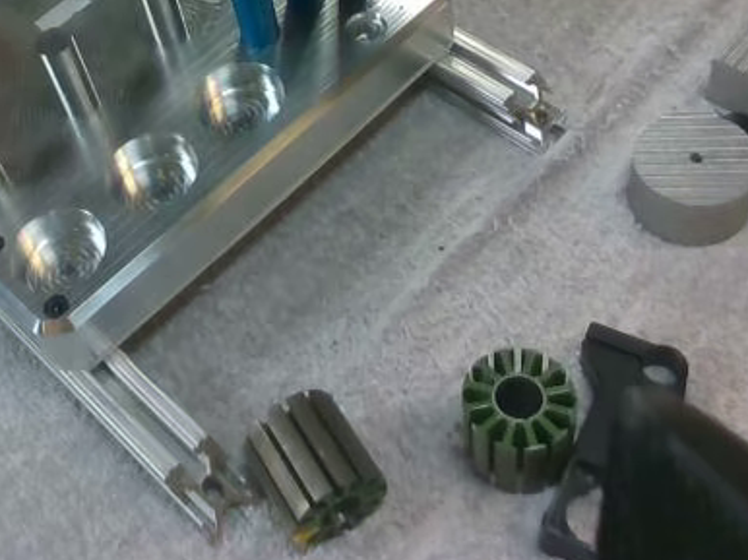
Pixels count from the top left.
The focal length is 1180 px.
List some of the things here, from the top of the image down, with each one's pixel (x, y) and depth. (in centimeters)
metal cylinder: [61, 57], 49.9 cm
metal cylinder: [518, 405], 42.9 cm
metal cylinder: [316, 473], 42.4 cm

